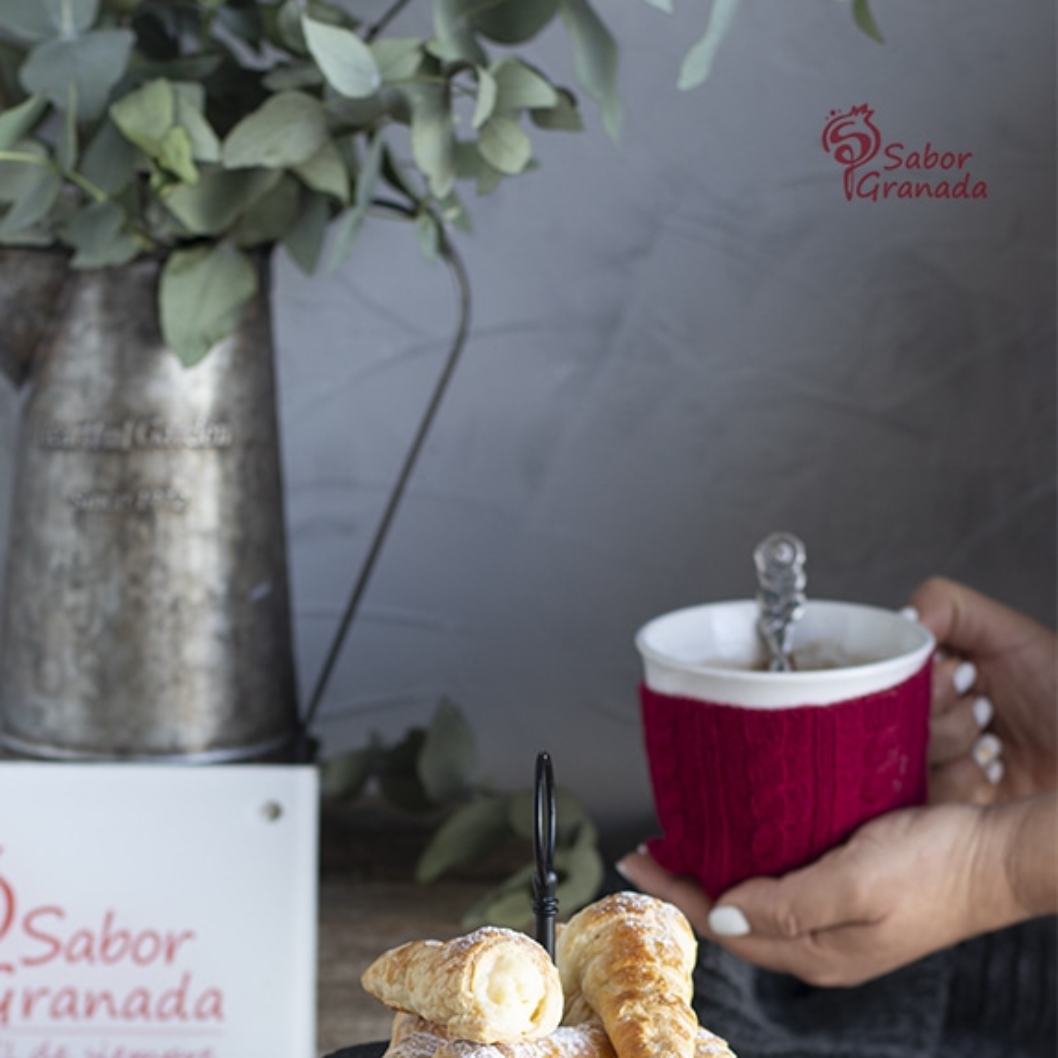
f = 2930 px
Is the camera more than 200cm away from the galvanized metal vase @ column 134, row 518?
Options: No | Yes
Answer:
No
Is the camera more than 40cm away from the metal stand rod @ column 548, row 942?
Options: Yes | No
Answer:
Yes
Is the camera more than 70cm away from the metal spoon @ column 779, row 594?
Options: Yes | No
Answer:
Yes
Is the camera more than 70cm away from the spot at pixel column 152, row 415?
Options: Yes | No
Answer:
Yes
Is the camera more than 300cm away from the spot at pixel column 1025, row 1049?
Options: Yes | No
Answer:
No
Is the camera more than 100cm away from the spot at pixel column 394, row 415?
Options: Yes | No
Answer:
Yes
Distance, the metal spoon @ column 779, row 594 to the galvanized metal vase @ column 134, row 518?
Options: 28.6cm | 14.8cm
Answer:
28.6cm
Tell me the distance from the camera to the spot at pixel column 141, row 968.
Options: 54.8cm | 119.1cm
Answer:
119.1cm
